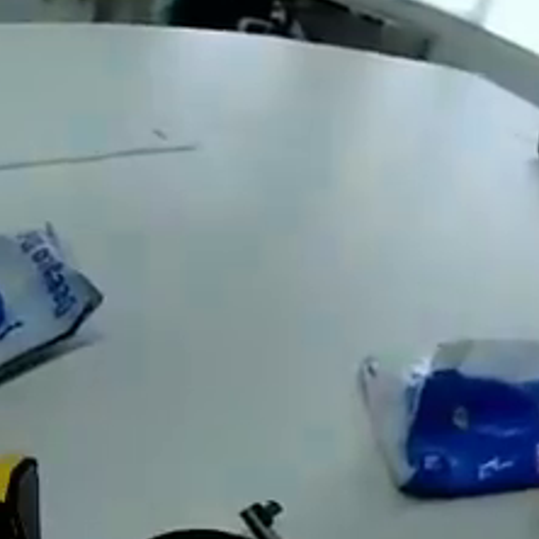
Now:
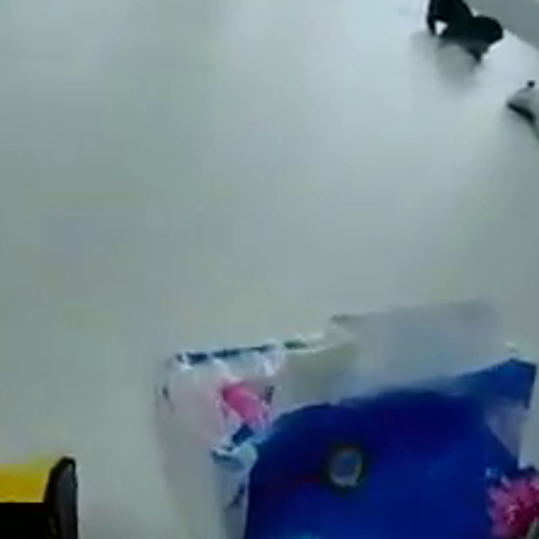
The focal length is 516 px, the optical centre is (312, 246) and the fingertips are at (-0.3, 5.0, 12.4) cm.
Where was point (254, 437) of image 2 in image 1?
[421, 378]
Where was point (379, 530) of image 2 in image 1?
[477, 454]
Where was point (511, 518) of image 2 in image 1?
out of view
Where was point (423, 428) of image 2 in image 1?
[503, 405]
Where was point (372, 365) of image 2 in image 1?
[477, 362]
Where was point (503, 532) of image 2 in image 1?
out of view
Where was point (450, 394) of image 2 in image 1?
[518, 389]
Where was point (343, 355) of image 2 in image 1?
[465, 352]
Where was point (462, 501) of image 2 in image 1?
[523, 450]
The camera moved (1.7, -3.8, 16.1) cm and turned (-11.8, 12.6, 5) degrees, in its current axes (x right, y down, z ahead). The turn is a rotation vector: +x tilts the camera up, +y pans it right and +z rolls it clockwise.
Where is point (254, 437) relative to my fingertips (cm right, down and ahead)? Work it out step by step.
In image 1: (421, 378)
Lens distortion: small
Corrected for the turn = (421, 378) rotated by (11.8, -12.6, -5) degrees = (310, 262)
Shift in y = 262 - 437 = -175 px
Pixels from centre = 262 - 246 = 16 px
Depth = (focal length * move down - pixels from centre * move ahead) / shift = (516 * (-3.8) - 16 * 16.1) / (-175) = (-1960.8 - 257.6) / (-175) = -2218.4 / (-175) = 12.7 cm
Right of the camera ~ -1.5 cm
Down from the camera ~ 5.0 cm
Offset = (right, down, depth) - fingertips = (-1.5, 5.0, 12.7) - (-0.3, 5.0, 12.4) = (-1.2, 0.0, 0.3) cm
Would closing now pinch that exact spot? yes
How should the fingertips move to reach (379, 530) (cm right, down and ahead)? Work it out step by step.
In image 1: (477, 454)
Lens distortion: large, but it mostly cancels out here
Corrected for the turn = (477, 454) rotated by (11.8, -12.6, -5) degrees = (364, 323)
Shift in y = 323 - 530 = -207 px
Pixels from centre = 323 - 246 = 77 px
Depth = (focal length * move down - pixels from centre * move ahead) / shift = (516 * (-3.8) - 77 * 16.1) / (-207) = (-1960.8 - 1239.7) / (-207) = -3200.5 / (-207) = 15.5 cm
Right of the camera ~ 2.3 cm
Down from the camera ~ 9.6 cm
Offset = (right, down, depth) - fingertips = (2.3, 9.6, 15.5) - (-0.3, 5.0, 12.4) = (2.6, 4.6, 3.1) cm
Would closing now pinch that exact spot? no
